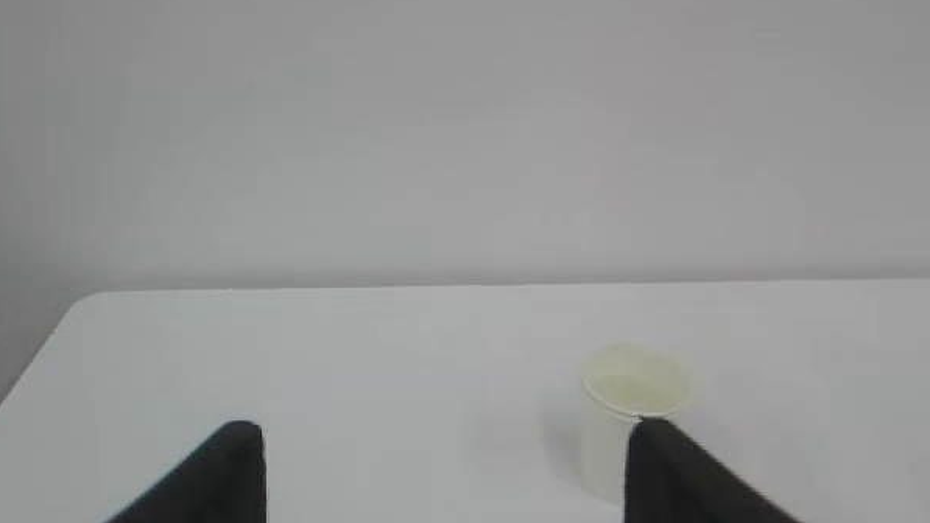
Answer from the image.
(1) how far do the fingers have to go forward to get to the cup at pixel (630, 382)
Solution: 0.353 m.
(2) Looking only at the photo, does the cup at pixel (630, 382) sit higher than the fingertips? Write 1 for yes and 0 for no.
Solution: 1.
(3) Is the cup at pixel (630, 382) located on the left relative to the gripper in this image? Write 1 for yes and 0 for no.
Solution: 0
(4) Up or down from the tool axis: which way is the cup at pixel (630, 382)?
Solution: Down.
